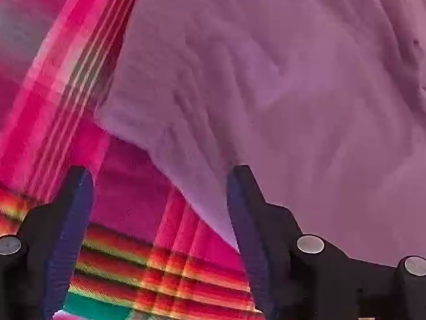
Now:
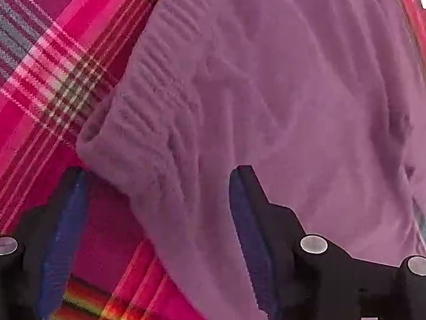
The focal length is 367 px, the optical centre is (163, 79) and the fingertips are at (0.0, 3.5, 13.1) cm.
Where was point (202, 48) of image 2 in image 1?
[189, 13]
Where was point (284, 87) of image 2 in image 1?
[279, 33]
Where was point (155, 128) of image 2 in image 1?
[159, 89]
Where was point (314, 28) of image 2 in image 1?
out of view
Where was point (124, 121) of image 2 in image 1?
[129, 89]
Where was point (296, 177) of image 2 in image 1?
[309, 116]
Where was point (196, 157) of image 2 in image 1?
[203, 107]
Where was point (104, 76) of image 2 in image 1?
[110, 53]
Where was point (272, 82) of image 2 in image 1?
[266, 30]
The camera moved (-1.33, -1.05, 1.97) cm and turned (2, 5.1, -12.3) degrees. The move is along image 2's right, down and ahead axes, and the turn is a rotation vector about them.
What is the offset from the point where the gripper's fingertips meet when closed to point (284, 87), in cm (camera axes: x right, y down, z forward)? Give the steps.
Match in image 1: (279, 33)
Lens distortion: small
With the camera's turn undone = (279, 33) rotated by (-2, -5.1, 12.3) degrees = (249, 68)
Shift in x = 249 - 284 = -35 px
Pixels from centre = 249 - 163 = 86 px
Depth = (focal length × move right - pixels from centre × move ahead) / shift = (367 × (-1.33) - 86 × 1.97) / (-35) = (-488.11 - 169.42) / (-35) = -657.53 / (-35) = 18.8 cm
Right of the camera ≈ 6.4 cm
Down from the camera ≈ 0.4 cm
Offset = (right, down, depth) - fingertips = (6.4, 0.4, 18.8) - (0.0, 3.5, 13.1) = (6.4, -3.1, 5.7) cm
Between the fingers? no
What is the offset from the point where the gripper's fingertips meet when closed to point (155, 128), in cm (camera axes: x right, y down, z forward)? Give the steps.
Match in image 1: (159, 89)
Lens distortion: small
With the camera's turn undone = (159, 89) rotated by (-2, -5.1, 12.3) degrees = (123, 97)
Shift in x = 123 - 155 = -32 px
Pixels from centre = 123 - 163 = -40 px
Depth = (focal length × move right - pixels from centre × move ahead) / shift = (367 × (-1.33) - (-40) × 1.97) / (-32) = (-488.11 - (-78.8)) / (-32) = -409.31 / (-32) = 12.8 cm
Right of the camera = (x - centre x) × depth / focal length = (155 - 163) × 12.8 / 367 = -0.3 cm
Down from the camera = (y - centre y) × depth / focal length = (128 - 79) × 12.8 / 367 = 1.7 cm
Offset = (right, down, depth) - fingertips = (-0.3, 1.7, 12.8) - (0.0, 3.5, 13.1) = (-0.3, -1.8, -0.3) cm
Between the fingers? maybe
